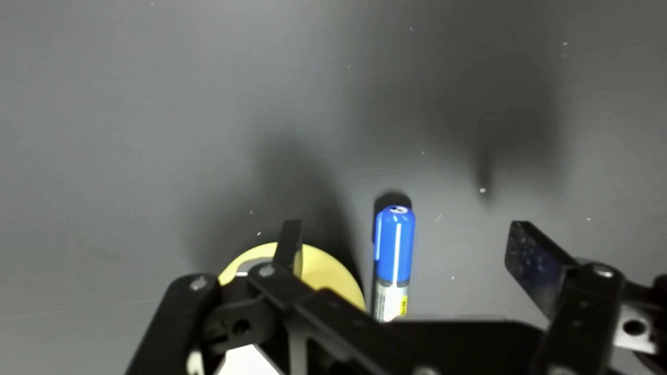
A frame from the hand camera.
The camera sees point <650, 38> at a depth of 6.8 in.
Along the camera's viewing axis, point <67, 154> is 8.3 in out.
Between point <649, 41> and point <272, 334>, the greater distance from the camera belongs to point <649, 41>.
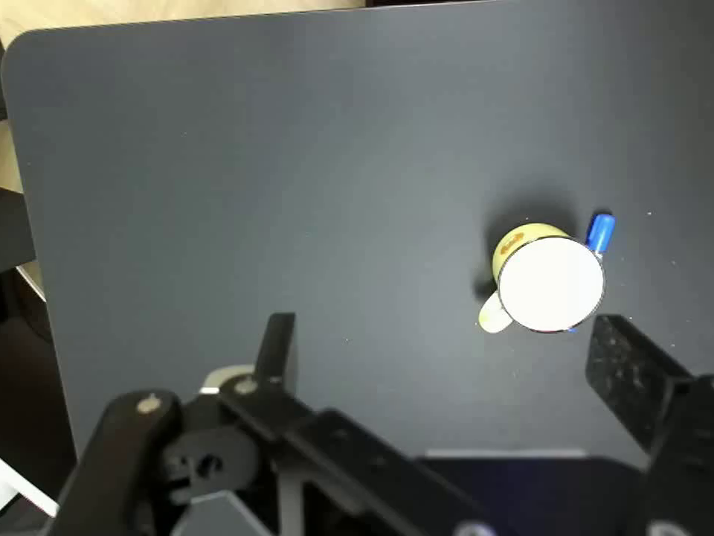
The camera sees point <154, 467> at a depth of 3.7 in.
Along the camera's viewing axis, point <605, 381> is 6.1 in out.
Between point <674, 467> and point <596, 370>, the greater distance from the camera belongs to point <596, 370>.
